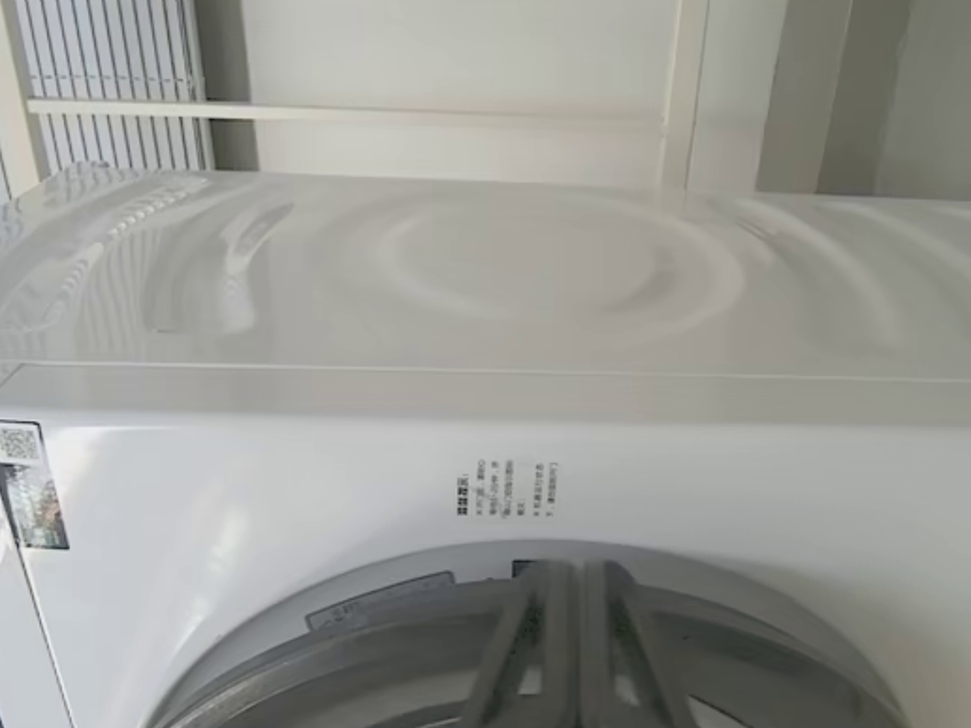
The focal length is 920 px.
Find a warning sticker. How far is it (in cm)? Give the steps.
Position in the image: (507, 488)
Opposite edges: (454, 489), (559, 489)
Size in the image = 559 − 454 = 105 px
Real size ≈ 4.6 cm
Depth = focal length × real size / size in the image = 920 × 4.6 / 105 = 40.3 cm
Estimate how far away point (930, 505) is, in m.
0.418
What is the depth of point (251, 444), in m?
0.390
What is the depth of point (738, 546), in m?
0.424
